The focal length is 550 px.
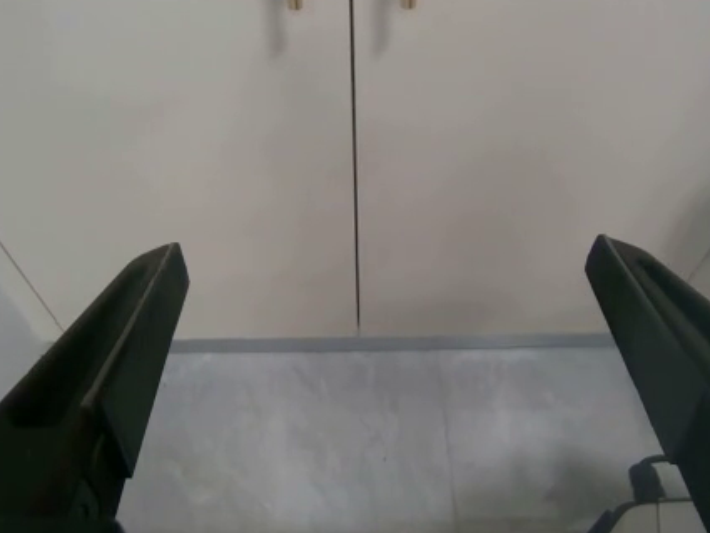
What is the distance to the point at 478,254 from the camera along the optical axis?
60.3 centimetres

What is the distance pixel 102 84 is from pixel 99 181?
0.332 feet

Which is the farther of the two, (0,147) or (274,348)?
(274,348)

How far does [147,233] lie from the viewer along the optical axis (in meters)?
0.552

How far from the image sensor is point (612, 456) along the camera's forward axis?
2.340 feet

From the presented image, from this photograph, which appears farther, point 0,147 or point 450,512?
point 450,512

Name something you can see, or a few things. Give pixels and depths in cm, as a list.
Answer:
- white cabinet doors [518,142]: 49.5 cm

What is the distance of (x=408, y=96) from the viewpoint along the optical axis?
17.88 inches

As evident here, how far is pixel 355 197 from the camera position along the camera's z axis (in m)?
0.536

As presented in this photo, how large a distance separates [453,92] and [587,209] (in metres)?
0.206

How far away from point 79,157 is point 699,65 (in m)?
0.524

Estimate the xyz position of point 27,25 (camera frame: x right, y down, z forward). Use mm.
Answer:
(-236, -173, 396)

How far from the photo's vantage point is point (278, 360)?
2.576 feet

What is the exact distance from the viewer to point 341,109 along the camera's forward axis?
0.460 metres

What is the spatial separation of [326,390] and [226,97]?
44.2 centimetres

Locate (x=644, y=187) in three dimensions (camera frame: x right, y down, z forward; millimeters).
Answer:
(281, -77, 542)

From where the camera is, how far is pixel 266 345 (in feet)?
2.588
